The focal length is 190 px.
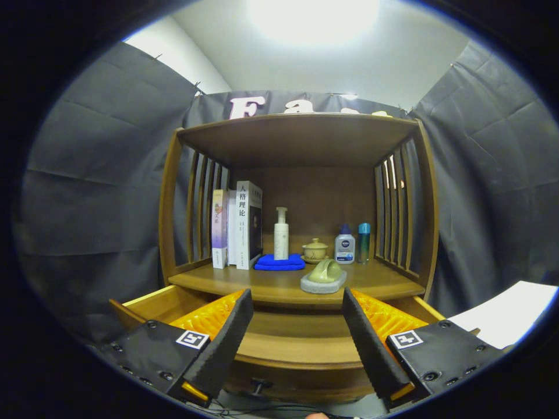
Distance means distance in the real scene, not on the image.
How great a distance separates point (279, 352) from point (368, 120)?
0.53 metres

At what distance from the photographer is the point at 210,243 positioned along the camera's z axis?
0.54 meters

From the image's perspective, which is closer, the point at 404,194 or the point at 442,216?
the point at 404,194

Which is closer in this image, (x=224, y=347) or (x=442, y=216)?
(x=224, y=347)

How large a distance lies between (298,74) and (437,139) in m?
2.25

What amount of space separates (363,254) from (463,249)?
713 mm

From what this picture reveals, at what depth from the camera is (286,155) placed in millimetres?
549

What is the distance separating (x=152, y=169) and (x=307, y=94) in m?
1.46

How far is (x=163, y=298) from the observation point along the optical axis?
0.29 meters

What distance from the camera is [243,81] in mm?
2357

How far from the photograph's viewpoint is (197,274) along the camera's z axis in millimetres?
401

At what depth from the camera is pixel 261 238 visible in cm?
63.2

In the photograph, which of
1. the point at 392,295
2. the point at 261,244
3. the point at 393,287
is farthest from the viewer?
the point at 261,244

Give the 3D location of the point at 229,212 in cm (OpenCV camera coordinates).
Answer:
(-13.9, 0.9, 51.3)

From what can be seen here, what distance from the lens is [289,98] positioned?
1407 millimetres

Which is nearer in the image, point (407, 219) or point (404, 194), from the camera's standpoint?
point (407, 219)

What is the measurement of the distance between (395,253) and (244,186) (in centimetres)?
45.2

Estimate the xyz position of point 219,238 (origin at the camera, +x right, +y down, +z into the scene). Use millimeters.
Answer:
(-158, 84, 476)

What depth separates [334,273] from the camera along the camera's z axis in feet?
1.11

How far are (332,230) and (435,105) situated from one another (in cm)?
147.7

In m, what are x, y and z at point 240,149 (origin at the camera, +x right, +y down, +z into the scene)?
(-0.111, -0.190, 0.503)

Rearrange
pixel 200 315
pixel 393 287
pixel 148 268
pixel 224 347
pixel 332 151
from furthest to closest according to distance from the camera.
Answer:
pixel 148 268, pixel 332 151, pixel 393 287, pixel 200 315, pixel 224 347

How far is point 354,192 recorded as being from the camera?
0.63m
